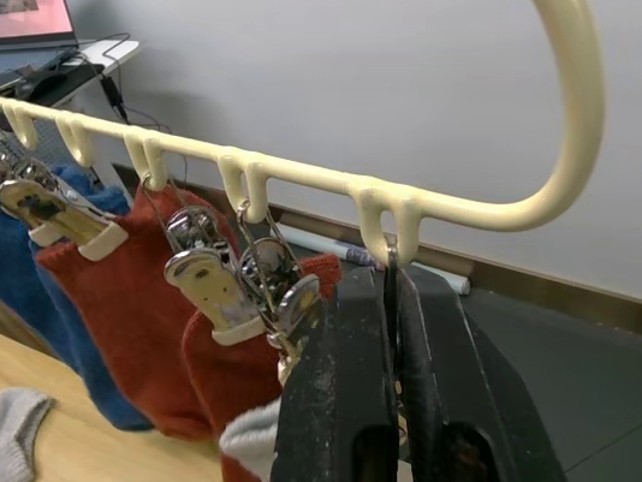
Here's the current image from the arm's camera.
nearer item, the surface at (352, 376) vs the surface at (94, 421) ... the surface at (352, 376)
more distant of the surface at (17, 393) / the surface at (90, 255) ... the surface at (17, 393)
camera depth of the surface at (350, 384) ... 64 mm
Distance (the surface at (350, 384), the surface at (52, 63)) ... 1252 mm
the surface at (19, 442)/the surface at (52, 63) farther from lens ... the surface at (52, 63)
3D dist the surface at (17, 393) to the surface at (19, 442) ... 46 mm
